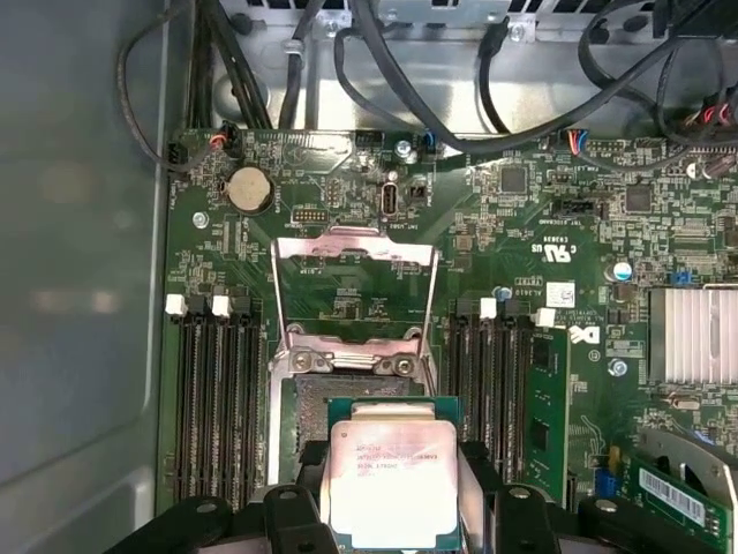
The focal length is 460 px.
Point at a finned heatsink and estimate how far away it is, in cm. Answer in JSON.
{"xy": [693, 322], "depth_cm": 19.9}
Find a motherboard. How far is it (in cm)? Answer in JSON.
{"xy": [557, 285], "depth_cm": 20.9}
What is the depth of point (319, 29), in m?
0.229
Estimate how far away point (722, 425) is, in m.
0.205
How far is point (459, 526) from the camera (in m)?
0.154
